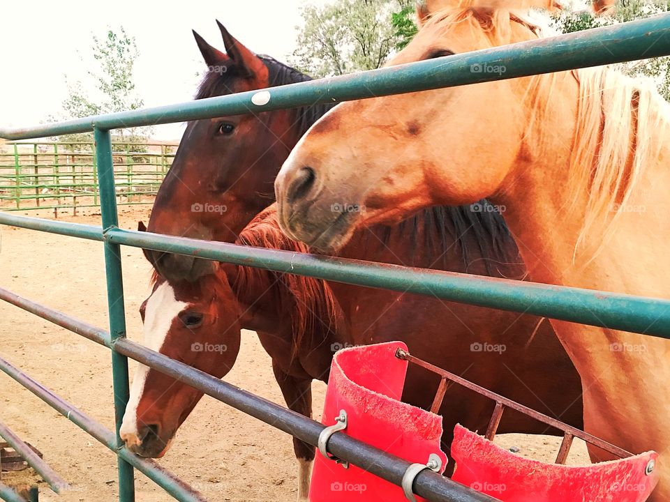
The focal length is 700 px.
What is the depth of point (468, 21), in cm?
126.2
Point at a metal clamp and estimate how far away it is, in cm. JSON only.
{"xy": [329, 433], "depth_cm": 104.9}
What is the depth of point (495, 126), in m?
1.22
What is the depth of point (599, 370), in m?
1.23
